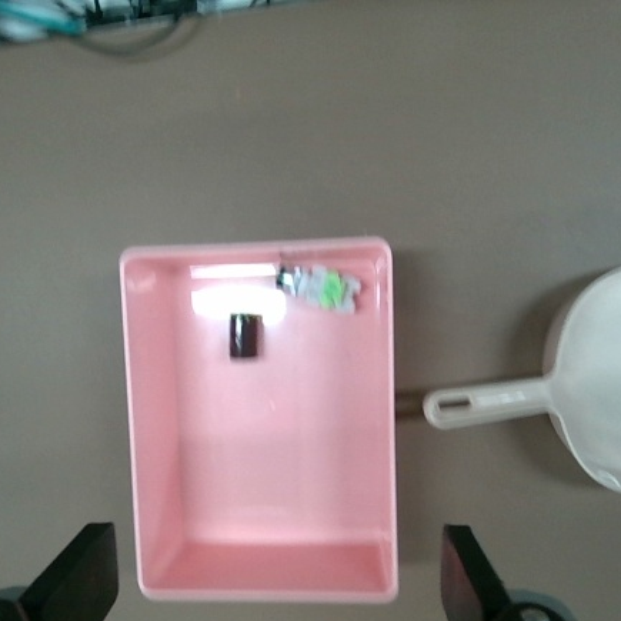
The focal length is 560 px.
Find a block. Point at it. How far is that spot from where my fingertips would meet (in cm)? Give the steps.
Where the fingertips would meet: at (279, 557), depth ≈ 16.4 cm
Block: at (246, 337), depth ≈ 57.6 cm
Forward = object depth - fingertip depth = 57.6 - 16.4 = 41.2 cm
Right of the fingertips ≈ -6.0 cm
Down from the fingertips ≈ -7.4 cm
Distance = √(forward² + right² + down²) = √(41.2² + (-6.0)² + (-7.4)²) = 42.3 cm
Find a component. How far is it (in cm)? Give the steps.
Position in the image: (321, 286)
Opposite edges: (277, 273), (356, 297)
Apparent span = √((356 - 277)² + (297 - 273)²) = 83 px
True span ≈ 8.5 cm
Distance = focal length · true span / apparent span = 560 · 8.5 / 83 = 57.3 cm
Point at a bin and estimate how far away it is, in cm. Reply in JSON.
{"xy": [281, 471], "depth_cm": 59.6}
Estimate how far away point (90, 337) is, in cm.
59.9
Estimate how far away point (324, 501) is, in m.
0.59
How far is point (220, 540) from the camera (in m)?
0.60
